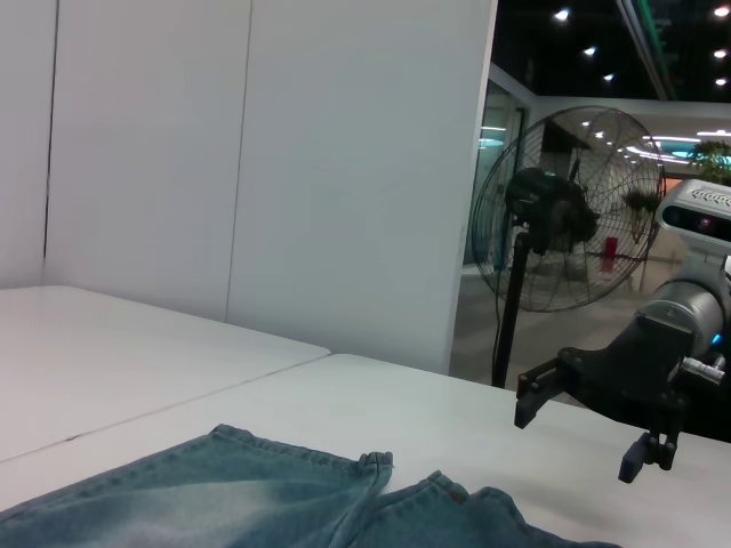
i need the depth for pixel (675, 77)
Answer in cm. That's 656.1 cm.
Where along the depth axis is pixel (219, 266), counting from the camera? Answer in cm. Roughly 117.8 cm from the viewpoint.
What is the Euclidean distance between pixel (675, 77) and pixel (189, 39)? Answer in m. Close to 6.467 m.
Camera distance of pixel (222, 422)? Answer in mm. Approximately 680 mm.
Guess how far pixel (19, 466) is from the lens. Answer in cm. I'd say 54.2 cm.
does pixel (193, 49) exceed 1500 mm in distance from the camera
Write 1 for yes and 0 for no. 0
